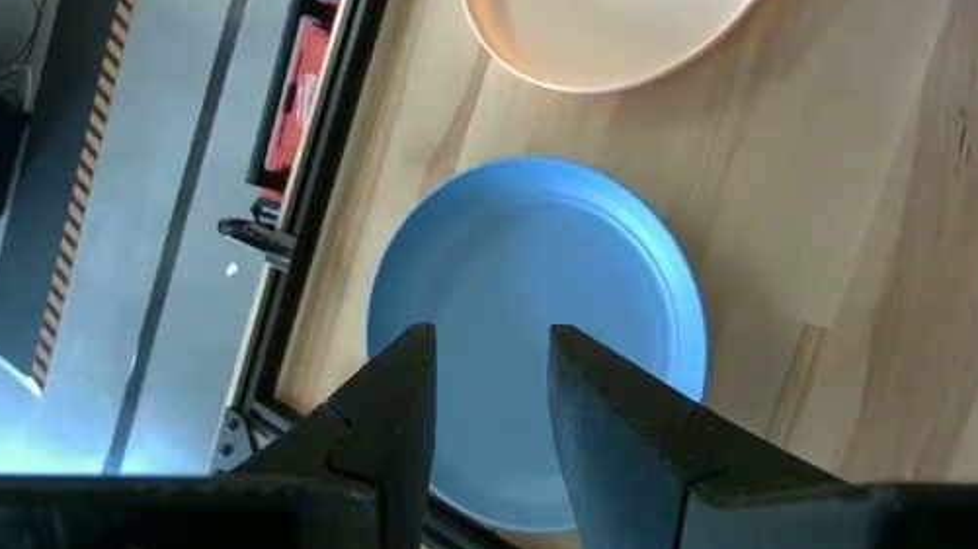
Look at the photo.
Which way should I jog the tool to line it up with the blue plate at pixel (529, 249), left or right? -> right
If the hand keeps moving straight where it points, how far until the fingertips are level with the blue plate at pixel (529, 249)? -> ~24.5 cm
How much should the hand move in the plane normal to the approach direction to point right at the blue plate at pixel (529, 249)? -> right 4.0 cm / down 7.2 cm
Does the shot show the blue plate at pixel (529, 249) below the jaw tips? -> no
